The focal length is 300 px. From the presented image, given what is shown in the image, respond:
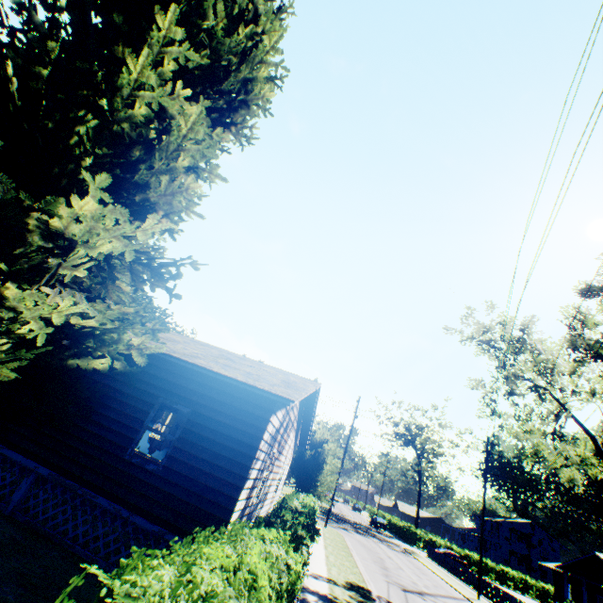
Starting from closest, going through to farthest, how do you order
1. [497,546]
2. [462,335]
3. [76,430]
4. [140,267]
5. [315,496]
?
[140,267] → [76,430] → [315,496] → [462,335] → [497,546]

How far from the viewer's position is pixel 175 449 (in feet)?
25.1

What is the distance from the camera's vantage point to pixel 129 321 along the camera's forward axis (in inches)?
276

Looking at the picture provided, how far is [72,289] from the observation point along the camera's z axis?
7035mm

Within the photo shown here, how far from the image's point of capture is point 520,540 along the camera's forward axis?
184 ft

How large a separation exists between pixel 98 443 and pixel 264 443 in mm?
4271

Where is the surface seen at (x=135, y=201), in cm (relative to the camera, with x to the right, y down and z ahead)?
(-485, -293, 879)

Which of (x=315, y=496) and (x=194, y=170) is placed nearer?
(x=194, y=170)

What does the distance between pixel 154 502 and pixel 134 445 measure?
1.50 metres

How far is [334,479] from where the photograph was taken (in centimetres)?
2198

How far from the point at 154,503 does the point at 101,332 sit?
4220 mm

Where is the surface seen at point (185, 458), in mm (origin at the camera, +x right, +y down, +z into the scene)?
(-2910, 3923, 7539)

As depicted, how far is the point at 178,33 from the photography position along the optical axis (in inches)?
291

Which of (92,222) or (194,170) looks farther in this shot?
(194,170)

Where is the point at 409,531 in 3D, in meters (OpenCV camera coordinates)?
(17.14, 36.60, 47.91)

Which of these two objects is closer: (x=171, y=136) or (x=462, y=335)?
(x=171, y=136)

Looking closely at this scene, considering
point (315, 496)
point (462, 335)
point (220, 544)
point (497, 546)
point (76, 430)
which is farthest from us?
point (497, 546)

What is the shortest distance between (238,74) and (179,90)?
11.0 feet

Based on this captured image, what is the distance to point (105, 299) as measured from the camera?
8.41 metres

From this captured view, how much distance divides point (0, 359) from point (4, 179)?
8.74ft

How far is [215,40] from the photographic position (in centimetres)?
915

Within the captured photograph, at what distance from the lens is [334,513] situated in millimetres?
47406

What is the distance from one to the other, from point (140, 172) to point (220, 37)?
577 centimetres
